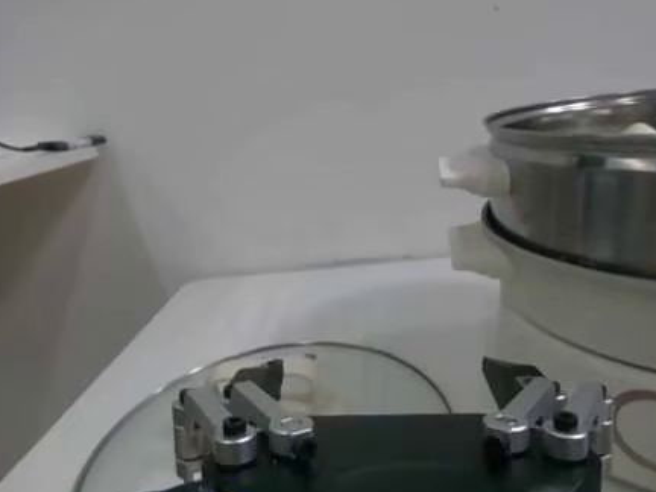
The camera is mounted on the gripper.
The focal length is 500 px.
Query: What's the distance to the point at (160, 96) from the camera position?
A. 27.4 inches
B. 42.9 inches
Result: A
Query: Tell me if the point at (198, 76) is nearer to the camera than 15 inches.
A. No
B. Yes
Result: A
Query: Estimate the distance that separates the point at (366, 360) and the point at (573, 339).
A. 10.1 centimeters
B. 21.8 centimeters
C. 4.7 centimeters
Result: B
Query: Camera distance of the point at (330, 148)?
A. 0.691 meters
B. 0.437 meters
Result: A
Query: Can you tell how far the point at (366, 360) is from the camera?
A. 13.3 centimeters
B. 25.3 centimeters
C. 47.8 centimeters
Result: C
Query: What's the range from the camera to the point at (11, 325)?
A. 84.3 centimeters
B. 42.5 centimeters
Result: A
